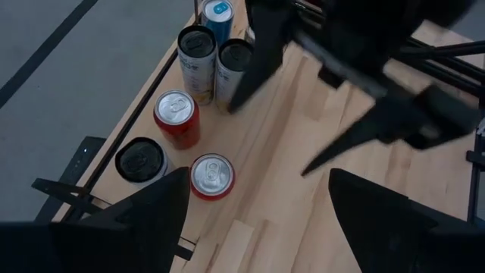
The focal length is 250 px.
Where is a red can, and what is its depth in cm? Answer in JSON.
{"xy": [211, 176], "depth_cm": 32.4}
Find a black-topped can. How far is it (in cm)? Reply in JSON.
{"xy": [142, 161], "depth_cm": 28.4}
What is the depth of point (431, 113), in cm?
15.0
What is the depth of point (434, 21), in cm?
13.7
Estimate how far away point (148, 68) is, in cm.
145.4
